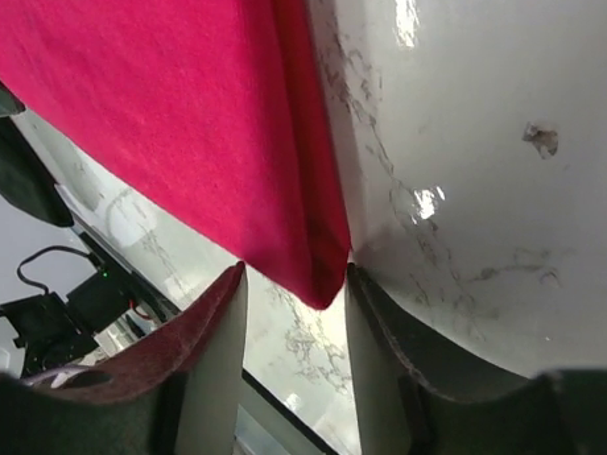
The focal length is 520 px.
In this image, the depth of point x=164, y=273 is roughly 17 inches.
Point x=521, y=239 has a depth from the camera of 4 inches.
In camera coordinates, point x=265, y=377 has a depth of 15 inches.
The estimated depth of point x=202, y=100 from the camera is 5 inches.
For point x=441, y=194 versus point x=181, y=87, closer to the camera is point x=441, y=194.
